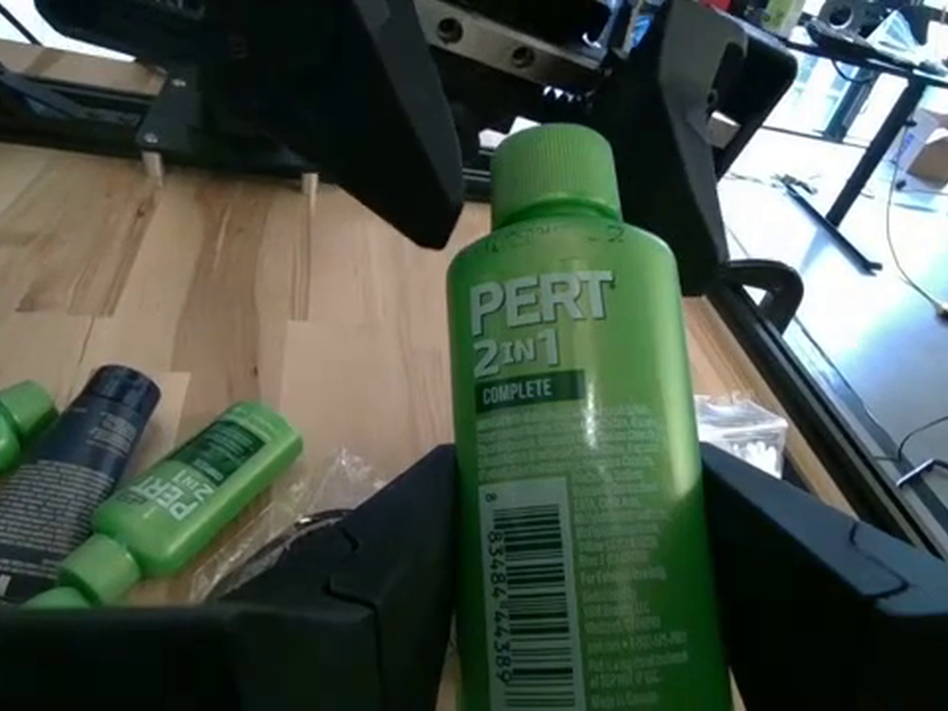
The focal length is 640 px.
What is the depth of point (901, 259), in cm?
293.4
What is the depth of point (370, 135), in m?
0.104
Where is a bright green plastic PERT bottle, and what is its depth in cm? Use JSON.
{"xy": [585, 603], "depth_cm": 8.1}
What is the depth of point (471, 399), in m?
0.094
